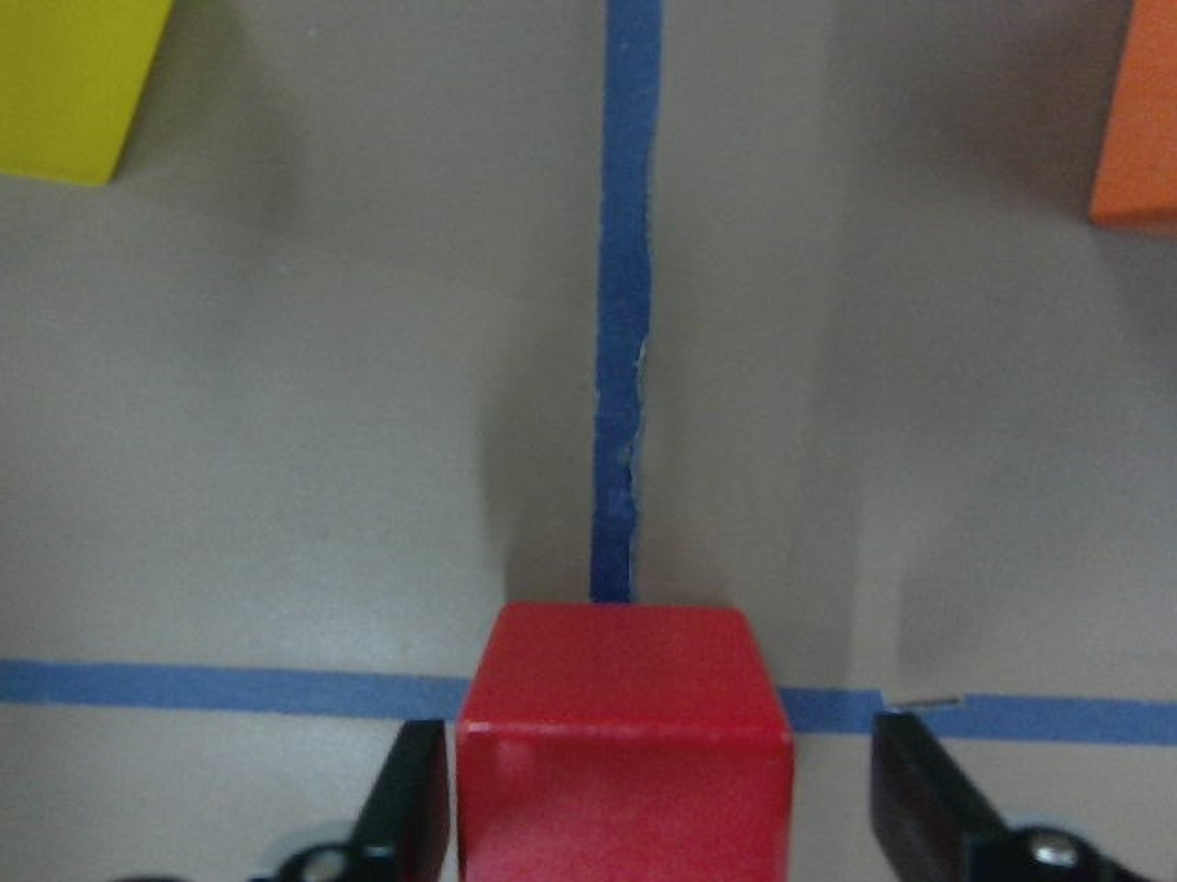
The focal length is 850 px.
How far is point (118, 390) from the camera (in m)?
0.168
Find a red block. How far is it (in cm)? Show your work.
Pixel: (628, 743)
Opposite edges: (458, 743), (791, 743)
Apparent size = 791 - 458 = 333 px
True size ≈ 4.8 cm
Depth = focal length * true size / apparent size = 850 * 4.8 / 333 = 12.3 cm
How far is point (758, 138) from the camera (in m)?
0.154
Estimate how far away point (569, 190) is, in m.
0.157
